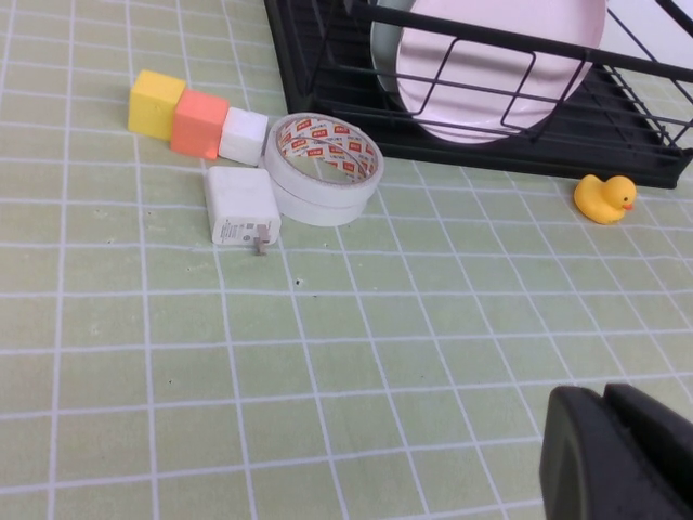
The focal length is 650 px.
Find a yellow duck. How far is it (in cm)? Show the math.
Location: (602, 200)
Opposite edges: (604, 223), (605, 182)
Apparent span = sqrt((605 - 604)**2 + (223 - 182)**2) = 41 px
True span ~ 3.7 cm
Distance from the camera = focal length * true span / apparent span = 650 * 3.7 / 41 = 58.7 cm
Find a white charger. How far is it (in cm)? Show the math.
Location: (242, 205)
Opposite edges: (208, 210), (278, 210)
Apparent span = 278 - 208 = 70 px
True span ~ 4.8 cm
Distance from the camera = focal length * true span / apparent span = 650 * 4.8 / 70 = 44.6 cm
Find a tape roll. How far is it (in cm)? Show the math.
Location: (314, 135)
Opposite edges: (267, 140), (378, 181)
Apparent span = sqrt((378 - 267)**2 + (181 - 140)**2) = 118 px
True span ~ 8.9 cm
Distance from the camera = focal length * true span / apparent span = 650 * 8.9 / 118 = 49.0 cm
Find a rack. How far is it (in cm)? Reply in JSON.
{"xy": [600, 130], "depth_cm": 69.0}
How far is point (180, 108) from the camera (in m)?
0.49
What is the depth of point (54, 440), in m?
0.33
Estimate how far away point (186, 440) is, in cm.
35.1
